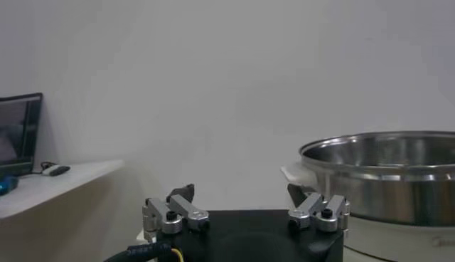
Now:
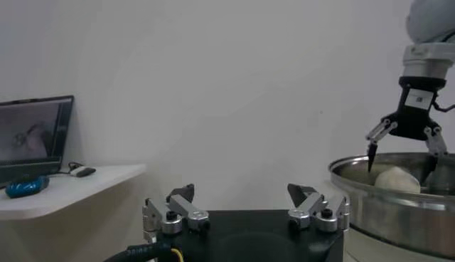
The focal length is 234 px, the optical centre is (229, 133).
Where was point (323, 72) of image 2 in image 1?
[295, 59]
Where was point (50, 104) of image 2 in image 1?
[16, 103]
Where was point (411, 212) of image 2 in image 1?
[372, 185]
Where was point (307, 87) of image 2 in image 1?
[280, 74]
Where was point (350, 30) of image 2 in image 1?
[320, 16]
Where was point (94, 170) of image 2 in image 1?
[68, 168]
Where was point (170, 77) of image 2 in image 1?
[144, 70]
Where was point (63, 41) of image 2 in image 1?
[25, 35]
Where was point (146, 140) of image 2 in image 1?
[122, 135]
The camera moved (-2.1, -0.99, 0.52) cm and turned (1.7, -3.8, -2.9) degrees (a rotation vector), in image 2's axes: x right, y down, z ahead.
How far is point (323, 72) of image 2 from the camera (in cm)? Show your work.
Match in image 1: (295, 59)
Lens distortion: small
With the camera's turn undone = (295, 59) rotated by (-1.7, 3.8, 2.9) degrees = (315, 69)
Parallax in x = 315 - 323 = -8 px, too small to triangulate
Estimated depth ≈ 65.5 cm
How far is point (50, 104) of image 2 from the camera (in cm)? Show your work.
Match in image 1: (16, 103)
Lens distortion: small
With the camera's turn undone = (16, 103) rotated by (-1.7, 3.8, 2.9) degrees = (45, 102)
Parallax in x = 45 - 50 = -5 px, too small to triangulate
Estimated depth ≈ 76.9 cm
